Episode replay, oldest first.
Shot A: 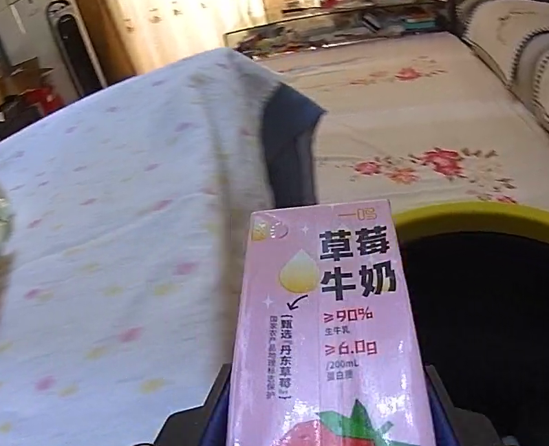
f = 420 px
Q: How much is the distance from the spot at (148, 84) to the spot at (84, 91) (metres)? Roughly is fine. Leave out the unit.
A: 2.3
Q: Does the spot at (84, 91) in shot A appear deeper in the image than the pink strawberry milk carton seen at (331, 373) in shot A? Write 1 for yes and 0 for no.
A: 1
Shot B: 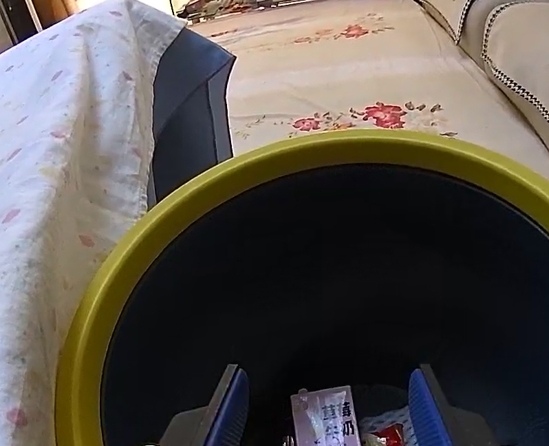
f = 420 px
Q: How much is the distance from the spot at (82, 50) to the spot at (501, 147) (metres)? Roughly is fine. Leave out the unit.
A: 0.9
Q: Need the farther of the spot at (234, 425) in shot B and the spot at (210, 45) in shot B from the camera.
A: spot at (210, 45) in shot B
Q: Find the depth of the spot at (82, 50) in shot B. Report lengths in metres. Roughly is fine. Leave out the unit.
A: 0.3
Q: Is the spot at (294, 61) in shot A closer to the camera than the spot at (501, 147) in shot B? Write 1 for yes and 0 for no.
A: 0
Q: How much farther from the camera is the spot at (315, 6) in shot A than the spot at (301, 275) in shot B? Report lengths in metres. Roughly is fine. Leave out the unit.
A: 2.1
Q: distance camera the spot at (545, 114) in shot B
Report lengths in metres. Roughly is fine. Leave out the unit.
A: 0.8
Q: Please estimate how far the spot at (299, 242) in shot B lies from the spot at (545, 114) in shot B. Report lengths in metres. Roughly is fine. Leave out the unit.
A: 0.8
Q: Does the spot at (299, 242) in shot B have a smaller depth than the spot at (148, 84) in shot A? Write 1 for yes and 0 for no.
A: 1
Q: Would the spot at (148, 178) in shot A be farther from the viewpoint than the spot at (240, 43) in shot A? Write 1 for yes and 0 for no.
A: 0
